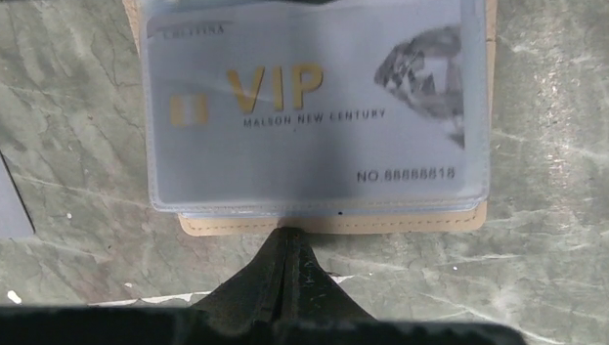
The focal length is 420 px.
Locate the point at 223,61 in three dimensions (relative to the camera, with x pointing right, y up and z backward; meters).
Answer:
(-0.022, 0.030, -0.115)

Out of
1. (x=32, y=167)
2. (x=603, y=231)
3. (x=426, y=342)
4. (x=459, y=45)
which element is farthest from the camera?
(x=32, y=167)

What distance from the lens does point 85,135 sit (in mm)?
150

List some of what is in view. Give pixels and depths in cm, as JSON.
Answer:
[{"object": "card holder", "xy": [335, 223], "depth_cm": 14.0}, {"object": "tabletop", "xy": [580, 99], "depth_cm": 11.9}]

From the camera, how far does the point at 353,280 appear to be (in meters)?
0.155

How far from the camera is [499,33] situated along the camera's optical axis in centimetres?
11.6

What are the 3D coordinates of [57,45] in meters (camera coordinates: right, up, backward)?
(-0.080, 0.041, -0.139)

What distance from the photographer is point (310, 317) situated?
74 millimetres

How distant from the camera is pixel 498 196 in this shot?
133mm

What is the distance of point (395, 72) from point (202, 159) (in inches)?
2.27

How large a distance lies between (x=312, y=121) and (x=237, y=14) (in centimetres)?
3.4

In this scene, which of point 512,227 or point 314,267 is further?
point 512,227

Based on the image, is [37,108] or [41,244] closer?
[37,108]

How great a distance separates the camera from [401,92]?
107mm

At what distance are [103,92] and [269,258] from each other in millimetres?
83

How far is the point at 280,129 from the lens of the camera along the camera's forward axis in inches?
4.50

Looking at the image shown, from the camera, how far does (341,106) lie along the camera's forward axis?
4.34 inches

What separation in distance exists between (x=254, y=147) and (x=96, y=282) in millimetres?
110
